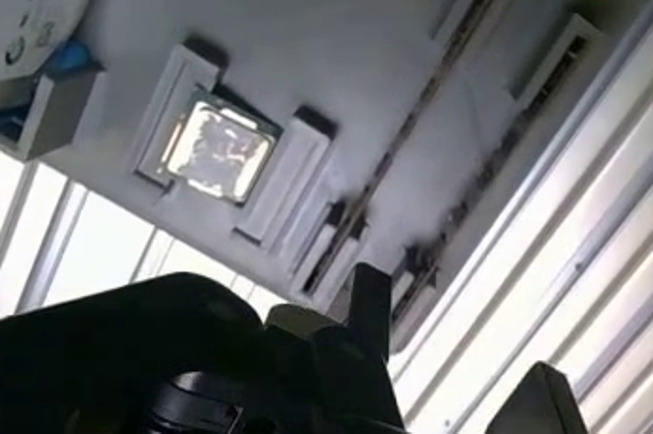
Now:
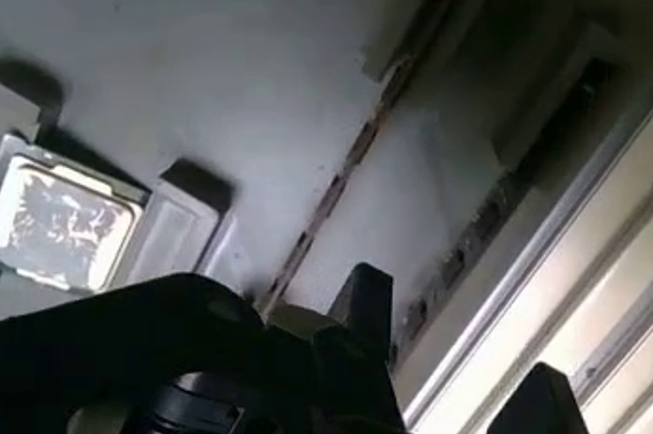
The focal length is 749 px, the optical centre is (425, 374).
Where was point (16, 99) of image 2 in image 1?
[203, 63]
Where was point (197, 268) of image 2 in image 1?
[310, 181]
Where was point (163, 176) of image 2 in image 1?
[293, 115]
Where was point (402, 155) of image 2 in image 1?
[453, 100]
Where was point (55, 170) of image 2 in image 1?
[223, 111]
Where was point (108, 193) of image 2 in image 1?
[254, 128]
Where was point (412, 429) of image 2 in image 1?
[453, 303]
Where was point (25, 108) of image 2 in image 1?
[208, 69]
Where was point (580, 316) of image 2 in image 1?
[572, 217]
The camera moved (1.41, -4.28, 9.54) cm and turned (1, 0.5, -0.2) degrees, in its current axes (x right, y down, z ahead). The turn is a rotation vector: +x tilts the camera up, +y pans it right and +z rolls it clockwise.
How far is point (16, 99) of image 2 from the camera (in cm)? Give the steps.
Same point in image 1: (203, 63)
Lens distortion: small
Corrected for the turn = (203, 63) rotated by (-1, -0.5, 0.2) degrees = (199, 77)
Disparity in x = 199 − 16 = 183 px
Pixels from centre = 199 − 425 = -226 px
Depth = (focal length × move right − pixels from centre × move ahead) / disparity = (749 × 1.41 − (-226) × 9.54) / 183 = (1056.09 − (-2156.04)) / 183 = 3212.13 / 183 = 17.6 cm
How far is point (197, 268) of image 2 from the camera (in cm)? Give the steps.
Same point in image 1: (310, 181)
Lens distortion: small
Corrected for the turn = (310, 181) rotated by (-1, -0.5, 0.2) degrees = (304, 194)
Disparity in x = 304 − 197 = 107 px
Pixels from centre = 304 − 425 = -121 px
Depth = (focal length × move right − pixels from centre × move ahead) / disparity = (749 × 1.41 − (-121) × 9.54) / 107 = (1056.09 − (-1154.34)) / 107 = 2210.43 / 107 = 20.7 cm
